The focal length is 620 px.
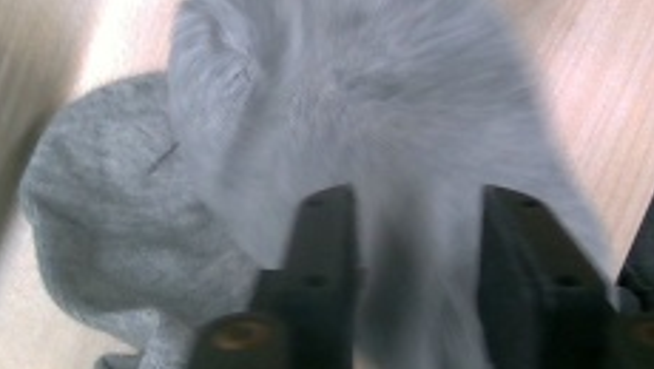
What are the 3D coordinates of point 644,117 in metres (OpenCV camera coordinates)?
(0.105, -0.022, 0.200)

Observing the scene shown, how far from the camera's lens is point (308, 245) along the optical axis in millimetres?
88

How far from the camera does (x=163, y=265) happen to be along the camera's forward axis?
0.171 meters

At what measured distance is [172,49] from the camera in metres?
0.172

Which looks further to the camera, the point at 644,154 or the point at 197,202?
the point at 644,154

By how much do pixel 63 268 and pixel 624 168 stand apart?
17.3cm

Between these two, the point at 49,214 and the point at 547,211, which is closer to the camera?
the point at 547,211

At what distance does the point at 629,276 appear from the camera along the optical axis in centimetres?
34.7

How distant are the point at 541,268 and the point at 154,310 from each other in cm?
11.5

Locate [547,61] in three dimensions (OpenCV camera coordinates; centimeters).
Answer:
(7.0, -3.9, 19.3)

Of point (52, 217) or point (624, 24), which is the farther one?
point (624, 24)

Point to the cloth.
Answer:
(351, 72)

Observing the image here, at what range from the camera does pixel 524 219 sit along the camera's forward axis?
0.093 meters

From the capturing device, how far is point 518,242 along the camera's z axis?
0.087 meters

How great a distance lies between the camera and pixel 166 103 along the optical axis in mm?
172

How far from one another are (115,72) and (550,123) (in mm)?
132

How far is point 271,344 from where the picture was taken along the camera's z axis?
0.069 m

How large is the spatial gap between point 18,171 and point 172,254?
48mm
